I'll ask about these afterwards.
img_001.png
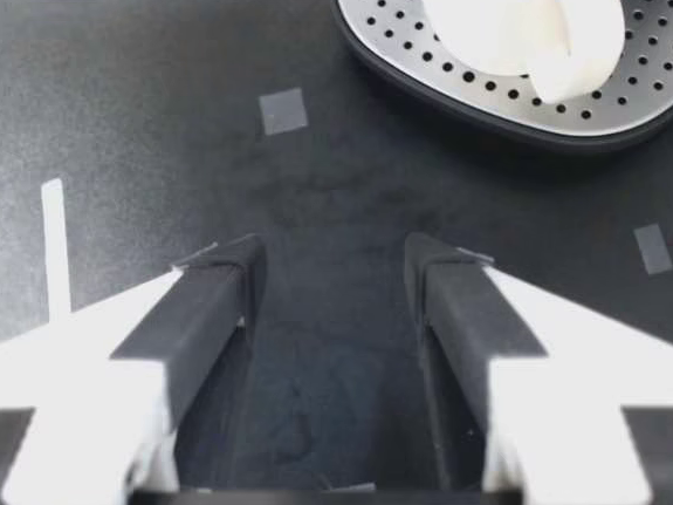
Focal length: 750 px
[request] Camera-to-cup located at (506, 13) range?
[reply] ~23.2 centimetres
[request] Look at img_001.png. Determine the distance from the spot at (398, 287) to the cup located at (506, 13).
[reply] ~11.7 centimetres
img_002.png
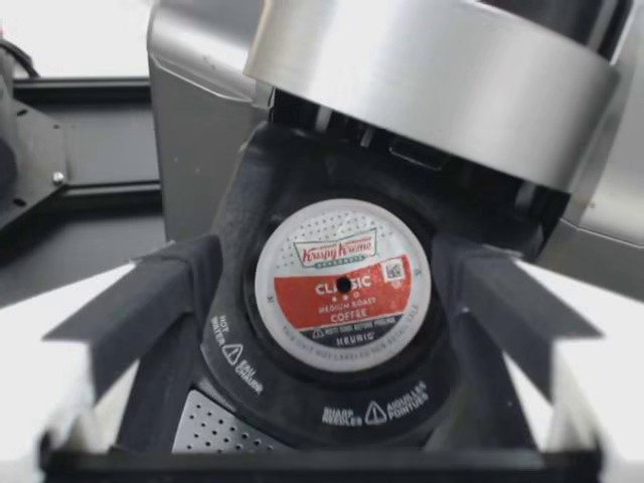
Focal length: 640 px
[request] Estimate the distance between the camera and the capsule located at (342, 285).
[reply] ~18.3 centimetres
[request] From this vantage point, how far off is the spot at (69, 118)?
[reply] ~64.2 centimetres
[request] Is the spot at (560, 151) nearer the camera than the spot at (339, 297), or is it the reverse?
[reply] the spot at (560, 151)
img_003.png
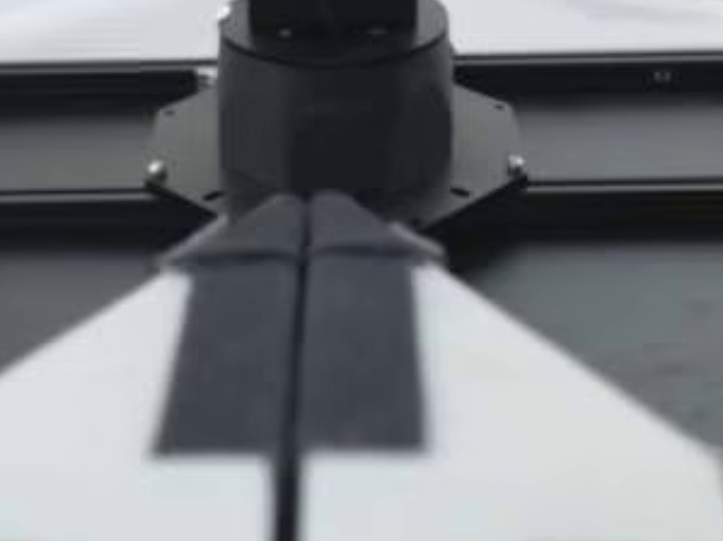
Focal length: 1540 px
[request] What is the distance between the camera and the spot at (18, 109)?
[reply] ~95.5 centimetres
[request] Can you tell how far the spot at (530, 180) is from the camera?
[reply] ~80.8 centimetres
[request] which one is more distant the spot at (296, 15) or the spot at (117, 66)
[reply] the spot at (117, 66)
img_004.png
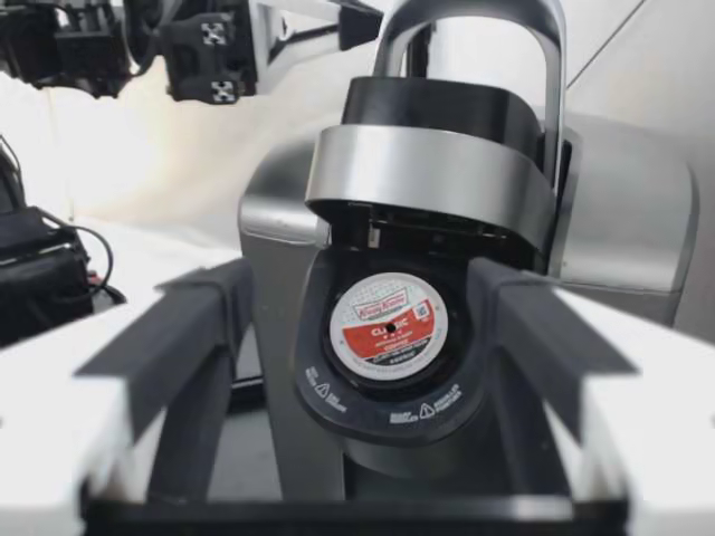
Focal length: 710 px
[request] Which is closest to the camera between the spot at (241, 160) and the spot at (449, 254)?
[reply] the spot at (449, 254)
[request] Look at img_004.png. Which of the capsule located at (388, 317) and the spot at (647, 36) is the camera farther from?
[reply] the spot at (647, 36)
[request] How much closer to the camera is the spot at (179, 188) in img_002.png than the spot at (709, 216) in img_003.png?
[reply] 51.5 centimetres
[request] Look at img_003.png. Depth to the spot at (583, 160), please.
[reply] ~86.1 centimetres
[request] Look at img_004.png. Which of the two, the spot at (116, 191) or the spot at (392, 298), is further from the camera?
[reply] the spot at (116, 191)
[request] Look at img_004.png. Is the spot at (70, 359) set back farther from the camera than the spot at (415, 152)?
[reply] no
